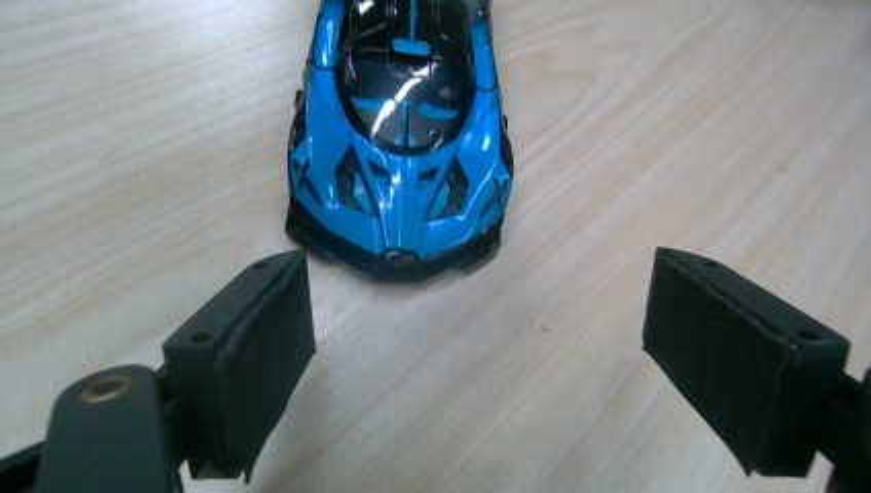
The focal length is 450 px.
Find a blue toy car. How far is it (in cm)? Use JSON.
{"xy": [401, 159], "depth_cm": 13.2}
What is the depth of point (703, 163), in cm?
19.0
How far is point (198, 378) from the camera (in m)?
0.061
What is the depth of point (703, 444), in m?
0.134
